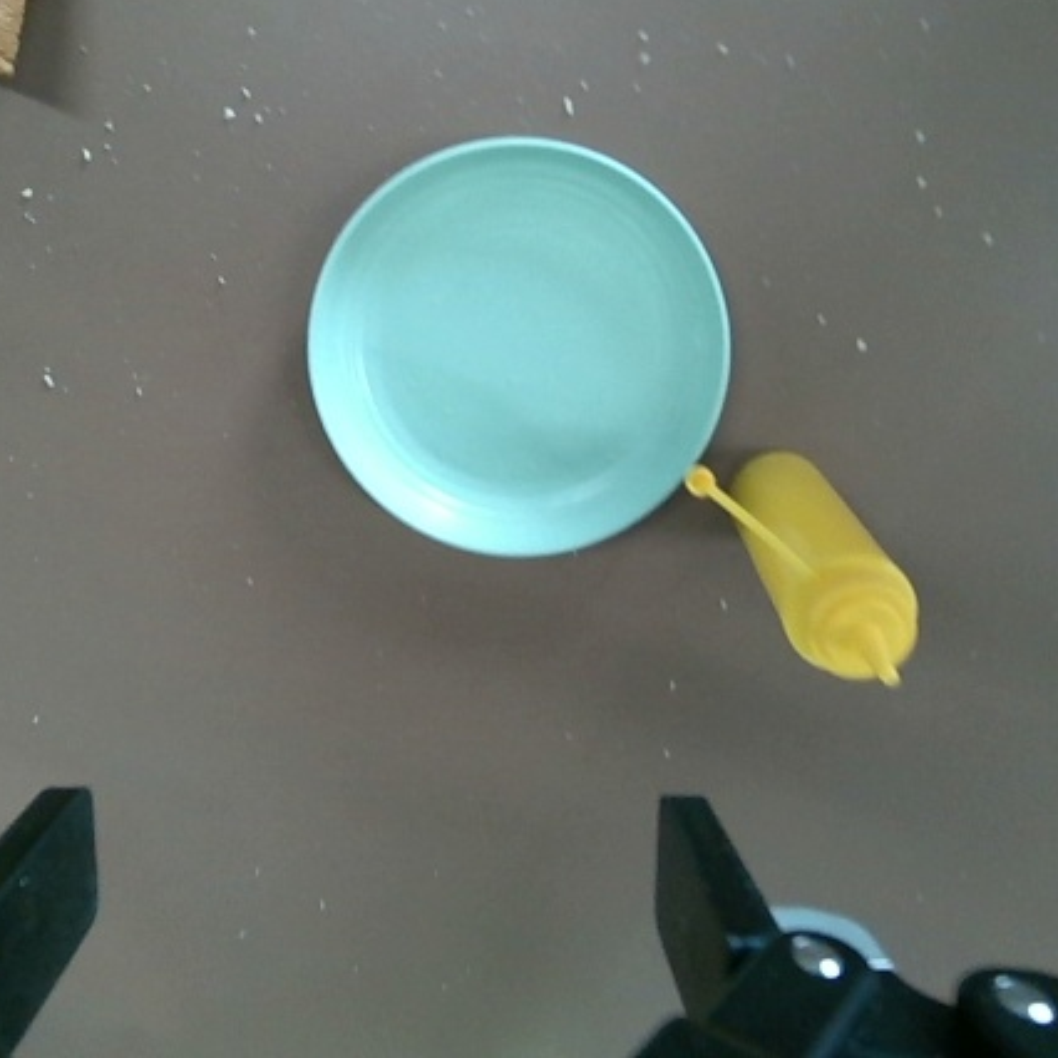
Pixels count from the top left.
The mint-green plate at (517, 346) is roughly 20 centimetres across.
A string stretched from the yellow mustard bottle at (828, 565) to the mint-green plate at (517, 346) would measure 19 centimetres.
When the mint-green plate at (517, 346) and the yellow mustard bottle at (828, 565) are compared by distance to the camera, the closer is the yellow mustard bottle.
